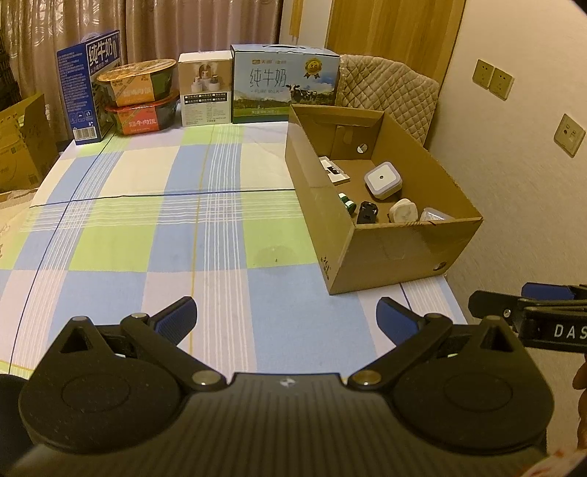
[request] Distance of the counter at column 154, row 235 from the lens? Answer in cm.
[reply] 39.9 centimeters.
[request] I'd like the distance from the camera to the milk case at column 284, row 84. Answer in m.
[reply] 0.624 meters.
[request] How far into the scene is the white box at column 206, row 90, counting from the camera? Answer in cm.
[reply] 58.6 centimeters.
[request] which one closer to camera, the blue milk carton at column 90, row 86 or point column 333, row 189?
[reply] Point column 333, row 189.
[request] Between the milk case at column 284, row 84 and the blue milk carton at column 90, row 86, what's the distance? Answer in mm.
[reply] 496 millimeters.
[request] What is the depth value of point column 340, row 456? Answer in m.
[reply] 0.036 meters.
